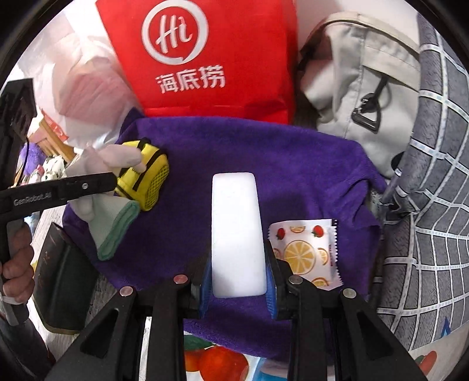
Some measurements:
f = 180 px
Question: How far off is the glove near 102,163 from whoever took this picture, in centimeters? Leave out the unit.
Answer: 14.3

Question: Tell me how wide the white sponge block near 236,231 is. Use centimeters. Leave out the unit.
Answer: 2.9

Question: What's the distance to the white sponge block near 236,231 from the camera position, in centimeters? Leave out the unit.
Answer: 9.9

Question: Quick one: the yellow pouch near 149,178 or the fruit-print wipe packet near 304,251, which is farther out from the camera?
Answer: yellow pouch

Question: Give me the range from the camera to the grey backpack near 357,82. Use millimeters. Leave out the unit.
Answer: 125

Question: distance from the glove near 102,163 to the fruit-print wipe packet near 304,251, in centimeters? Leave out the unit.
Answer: 20.6

